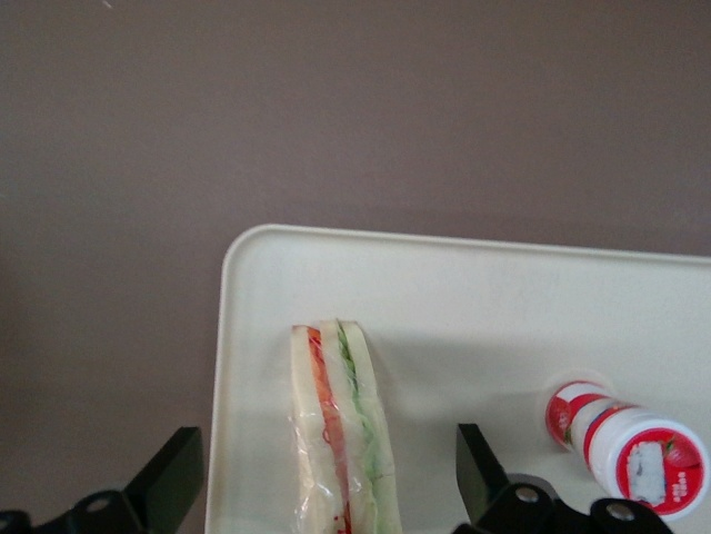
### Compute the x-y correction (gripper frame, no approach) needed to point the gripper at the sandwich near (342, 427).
3 mm right; 51 mm down

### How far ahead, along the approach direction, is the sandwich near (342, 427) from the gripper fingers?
79 mm

